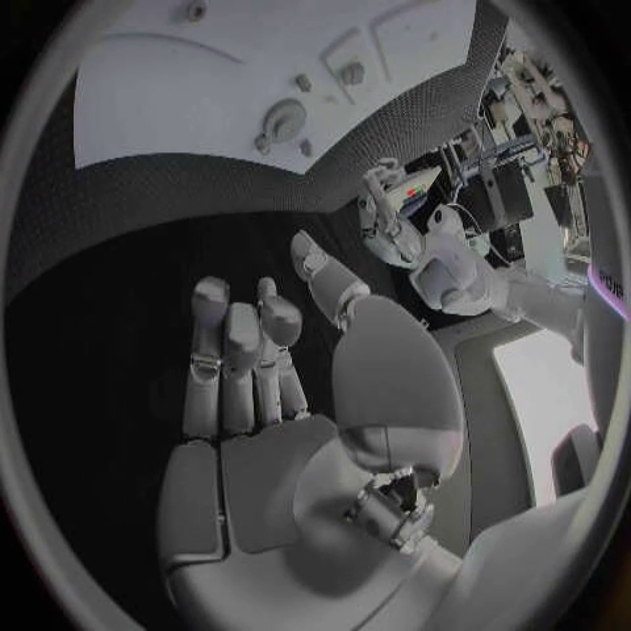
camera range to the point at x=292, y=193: 17in.
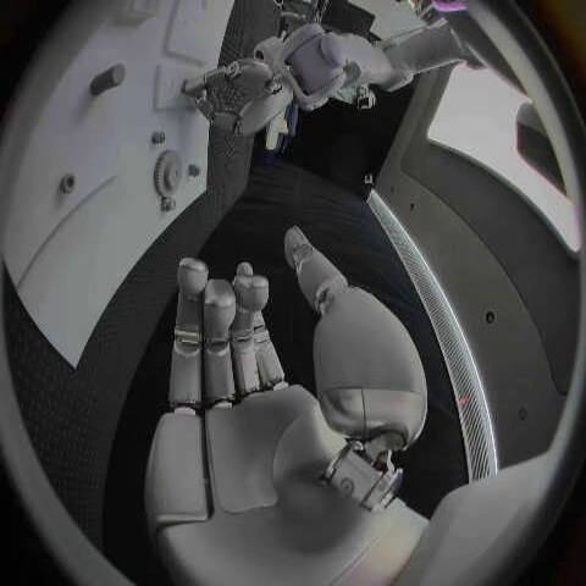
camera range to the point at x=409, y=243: 68in.
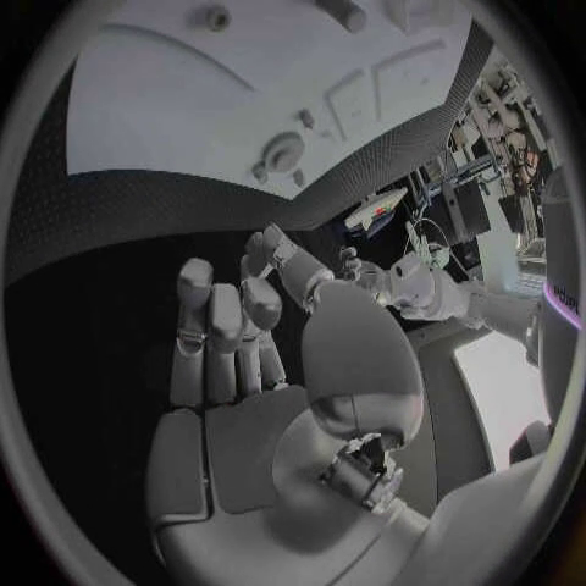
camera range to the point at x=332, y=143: 9in.
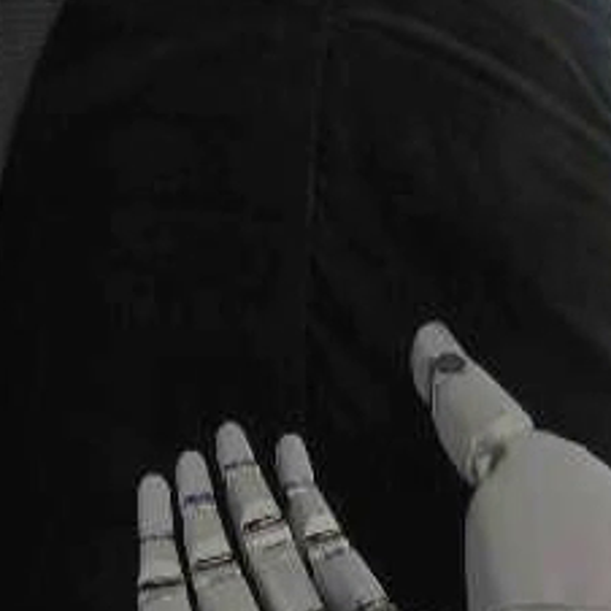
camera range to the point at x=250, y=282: 26in.
